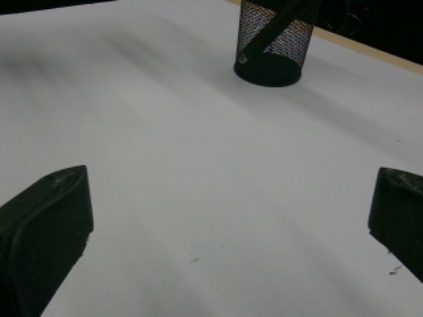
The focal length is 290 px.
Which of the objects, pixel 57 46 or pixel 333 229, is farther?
pixel 57 46

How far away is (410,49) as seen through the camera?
1530 mm

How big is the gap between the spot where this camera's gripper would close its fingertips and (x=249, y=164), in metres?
0.124

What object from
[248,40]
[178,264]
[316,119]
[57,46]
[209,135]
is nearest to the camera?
[178,264]

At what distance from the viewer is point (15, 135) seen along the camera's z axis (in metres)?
0.247

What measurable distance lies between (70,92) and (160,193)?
175 mm

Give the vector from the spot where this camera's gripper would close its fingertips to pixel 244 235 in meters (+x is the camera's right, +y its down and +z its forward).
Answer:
(0.014, 0.043, 0.072)

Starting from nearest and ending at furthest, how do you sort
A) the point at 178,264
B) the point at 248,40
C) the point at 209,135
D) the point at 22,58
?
1. the point at 178,264
2. the point at 209,135
3. the point at 248,40
4. the point at 22,58

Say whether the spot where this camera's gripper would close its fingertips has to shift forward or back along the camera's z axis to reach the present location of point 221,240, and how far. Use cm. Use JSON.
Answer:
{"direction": "forward", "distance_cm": 7.0}

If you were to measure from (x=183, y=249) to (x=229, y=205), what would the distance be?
46mm

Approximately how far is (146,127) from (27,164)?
100 millimetres

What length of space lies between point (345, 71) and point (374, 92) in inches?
2.11

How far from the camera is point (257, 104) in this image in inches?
11.93

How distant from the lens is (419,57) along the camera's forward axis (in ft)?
4.922

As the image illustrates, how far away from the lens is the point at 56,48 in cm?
38.5

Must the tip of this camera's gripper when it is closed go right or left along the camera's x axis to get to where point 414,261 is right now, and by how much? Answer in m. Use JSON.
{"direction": "right", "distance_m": 0.048}

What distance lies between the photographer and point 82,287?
15.6cm

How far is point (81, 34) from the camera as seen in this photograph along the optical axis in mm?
422

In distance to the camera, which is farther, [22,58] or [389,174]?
[22,58]

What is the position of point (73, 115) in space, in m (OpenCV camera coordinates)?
(-0.133, -0.041, 0.273)

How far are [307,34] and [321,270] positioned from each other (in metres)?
0.239

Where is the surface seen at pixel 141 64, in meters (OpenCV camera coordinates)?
(-0.089, -0.119, 0.359)

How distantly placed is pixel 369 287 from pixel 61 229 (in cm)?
16.8

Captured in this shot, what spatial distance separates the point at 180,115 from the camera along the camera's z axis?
0.281 m

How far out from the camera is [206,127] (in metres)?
0.268

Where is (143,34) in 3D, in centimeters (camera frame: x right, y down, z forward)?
(-10.3, -18.6, 43.0)

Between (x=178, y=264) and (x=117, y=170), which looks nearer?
(x=178, y=264)
